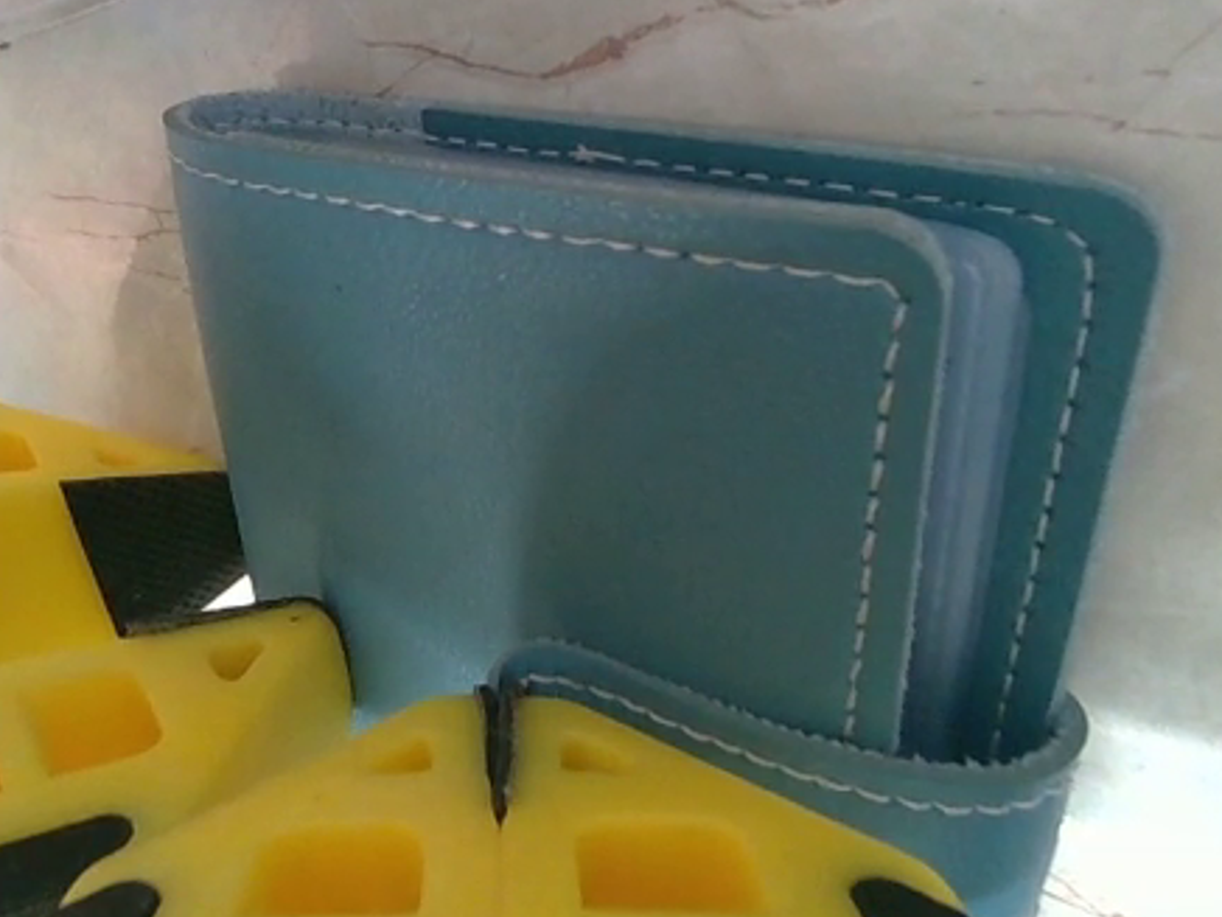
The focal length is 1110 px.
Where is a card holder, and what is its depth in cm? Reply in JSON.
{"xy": [598, 385], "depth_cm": 8.2}
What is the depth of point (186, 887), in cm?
6.2
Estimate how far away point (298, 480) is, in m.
0.110
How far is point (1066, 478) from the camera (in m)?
0.079
